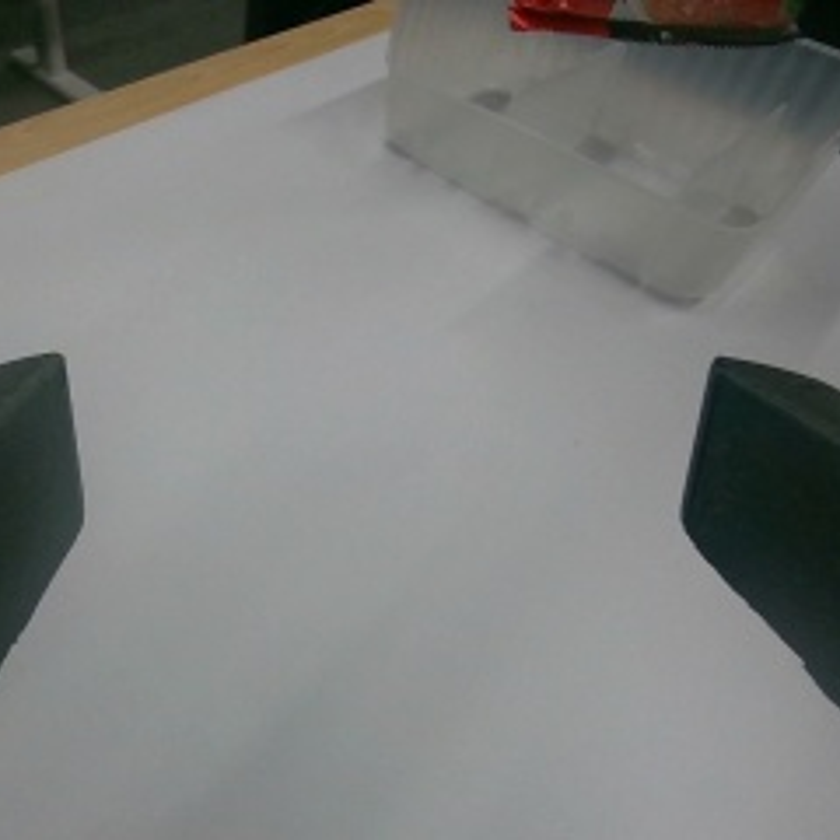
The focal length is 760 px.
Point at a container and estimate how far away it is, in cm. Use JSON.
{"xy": [652, 148], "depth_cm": 48.6}
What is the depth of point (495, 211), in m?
0.431
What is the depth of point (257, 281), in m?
0.369
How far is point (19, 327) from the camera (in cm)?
33.1
